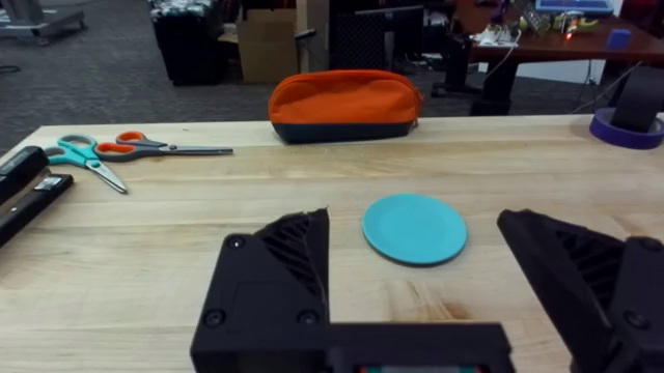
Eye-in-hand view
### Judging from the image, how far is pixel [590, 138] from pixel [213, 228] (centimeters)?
58.5 cm

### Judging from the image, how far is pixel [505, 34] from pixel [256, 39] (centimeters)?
215.2 cm

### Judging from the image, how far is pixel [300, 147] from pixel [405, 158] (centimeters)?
16.2 cm

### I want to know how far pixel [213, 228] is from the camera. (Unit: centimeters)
44.5 cm

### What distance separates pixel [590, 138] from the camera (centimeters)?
59.7 cm

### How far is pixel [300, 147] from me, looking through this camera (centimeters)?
59.1 cm

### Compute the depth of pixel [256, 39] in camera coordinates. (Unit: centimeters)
303.9 cm

